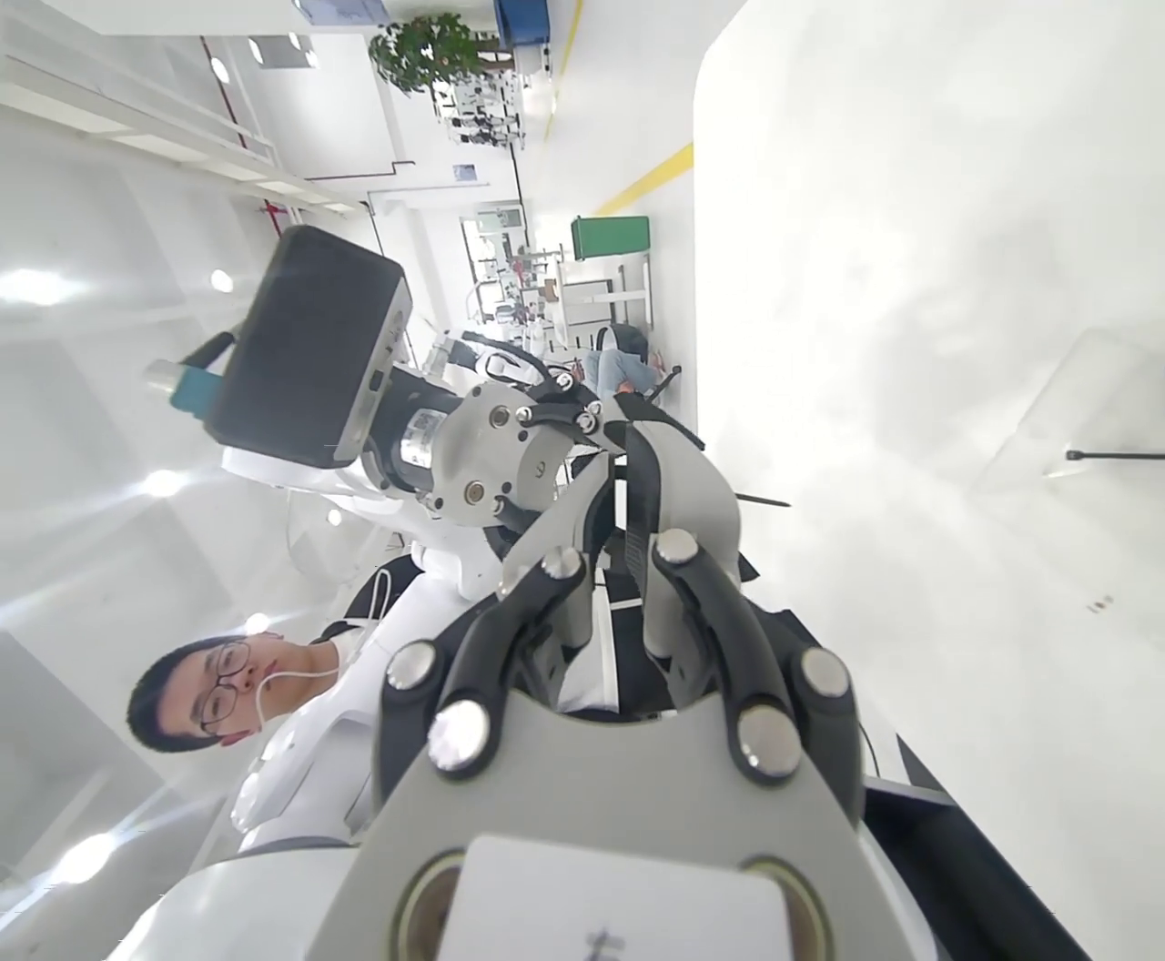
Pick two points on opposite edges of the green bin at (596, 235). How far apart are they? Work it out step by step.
Physical span ≈ 48.4 cm
Edges: (573, 239), (649, 236)
Span in pixels = sqrt((649 - 573)^2 + (239 - 236)^2) = 76 px
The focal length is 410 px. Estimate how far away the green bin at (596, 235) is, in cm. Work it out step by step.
Distance = focal length * physical span / span in pixels = 410 * 48.4 / 76 = 261.1 cm
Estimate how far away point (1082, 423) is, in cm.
18.9
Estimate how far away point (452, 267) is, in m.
6.094
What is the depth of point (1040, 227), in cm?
19.2
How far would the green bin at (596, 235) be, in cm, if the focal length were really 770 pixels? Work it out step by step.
Distance = focal length * physical span / span in pixels = 770 * 48.4 / 76 = 490.4 cm
